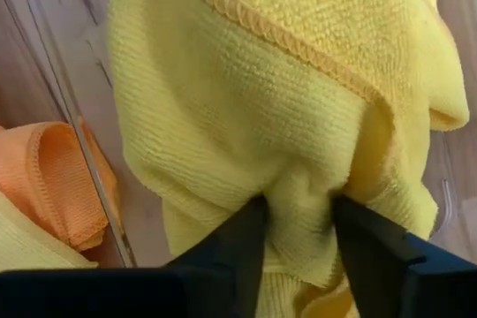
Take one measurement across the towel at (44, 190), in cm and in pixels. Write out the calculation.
Physical size ≈ 7.0 cm
Edge pixels: (21, 126), (63, 242)
Size in the image = √((63 - 21)² + (242 - 126)²) = 123 px
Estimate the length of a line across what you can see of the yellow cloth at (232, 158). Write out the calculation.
Physical size ≈ 11.1 cm
Edge pixels: (125, 158), (426, 158)
Size in the image = 426 - 125 = 301 px
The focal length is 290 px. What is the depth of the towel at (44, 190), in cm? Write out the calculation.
Distance = focal length · physical size / size in the image = 290 · 7.0 / 123 = 16.5 cm
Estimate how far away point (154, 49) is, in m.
0.088
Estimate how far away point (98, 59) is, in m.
0.172
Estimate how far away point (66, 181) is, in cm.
15.9
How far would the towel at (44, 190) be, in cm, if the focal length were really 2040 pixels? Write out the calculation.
Distance = focal length · physical size / size in the image = 2040 · 7.0 / 123 = 116.1 cm
